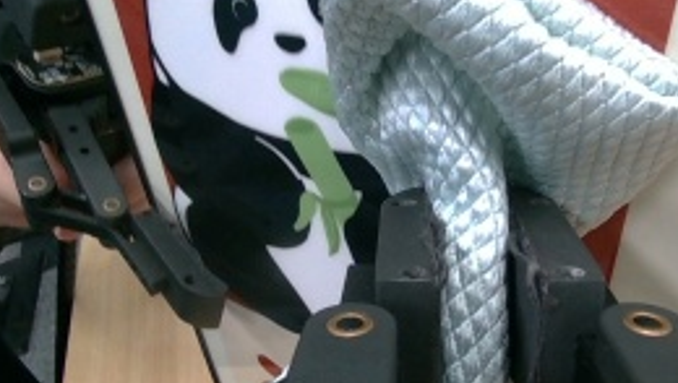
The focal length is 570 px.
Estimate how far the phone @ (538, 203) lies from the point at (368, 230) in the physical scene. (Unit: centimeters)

Phone not visible.

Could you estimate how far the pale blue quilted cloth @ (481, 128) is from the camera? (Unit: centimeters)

8.5 cm.

